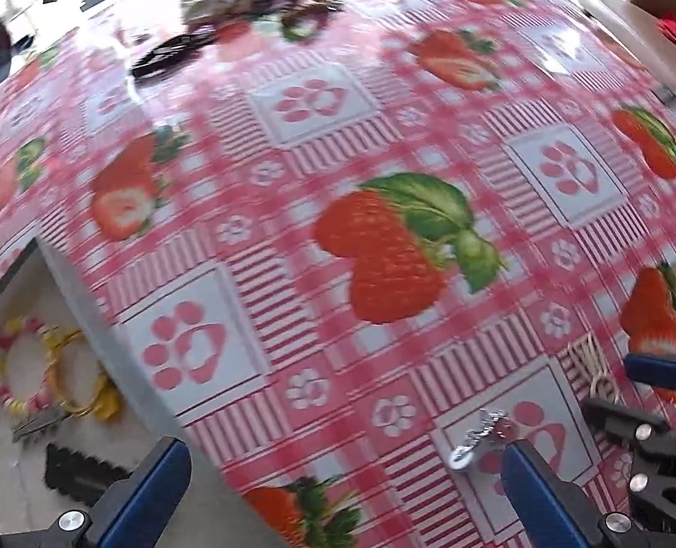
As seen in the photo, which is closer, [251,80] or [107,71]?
[251,80]

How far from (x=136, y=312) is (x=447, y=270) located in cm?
16.8

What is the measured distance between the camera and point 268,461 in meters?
0.156

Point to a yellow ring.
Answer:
(86, 380)

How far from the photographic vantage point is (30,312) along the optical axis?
18.5cm

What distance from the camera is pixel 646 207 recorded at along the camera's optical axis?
0.653 ft

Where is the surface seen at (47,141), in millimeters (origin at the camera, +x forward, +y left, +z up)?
(264, 270, 138)

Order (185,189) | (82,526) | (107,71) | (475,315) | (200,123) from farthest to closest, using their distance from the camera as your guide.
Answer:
(107,71) → (200,123) → (185,189) → (475,315) → (82,526)

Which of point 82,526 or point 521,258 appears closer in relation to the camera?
point 82,526

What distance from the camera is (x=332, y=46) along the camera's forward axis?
26.8 cm

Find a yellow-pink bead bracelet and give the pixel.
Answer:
(27, 368)

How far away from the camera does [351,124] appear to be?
22.9cm

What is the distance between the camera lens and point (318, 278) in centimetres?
18.9

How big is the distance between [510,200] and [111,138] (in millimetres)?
286

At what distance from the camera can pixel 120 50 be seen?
0.311m

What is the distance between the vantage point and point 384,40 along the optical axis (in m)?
0.269

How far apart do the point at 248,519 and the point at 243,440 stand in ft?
0.124

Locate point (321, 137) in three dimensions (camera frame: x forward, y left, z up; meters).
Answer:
(0.226, 0.010, 0.085)

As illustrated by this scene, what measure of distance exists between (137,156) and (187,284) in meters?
0.119
